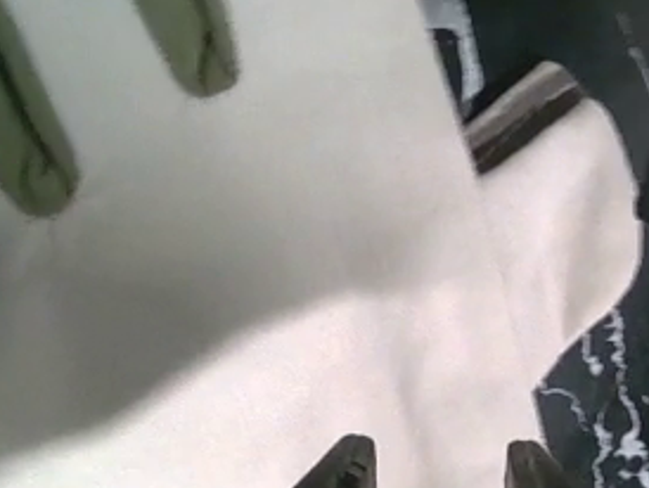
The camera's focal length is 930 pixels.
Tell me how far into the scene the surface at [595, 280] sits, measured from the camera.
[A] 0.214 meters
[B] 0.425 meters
A

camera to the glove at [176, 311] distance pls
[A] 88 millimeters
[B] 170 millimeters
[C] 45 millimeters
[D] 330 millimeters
B

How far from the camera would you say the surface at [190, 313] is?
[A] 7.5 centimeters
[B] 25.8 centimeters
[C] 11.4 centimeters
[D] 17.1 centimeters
D

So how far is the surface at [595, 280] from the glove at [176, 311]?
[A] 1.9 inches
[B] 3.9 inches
B

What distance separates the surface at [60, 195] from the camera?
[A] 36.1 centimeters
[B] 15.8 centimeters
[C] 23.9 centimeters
B

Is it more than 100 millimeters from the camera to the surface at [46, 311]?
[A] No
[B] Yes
B

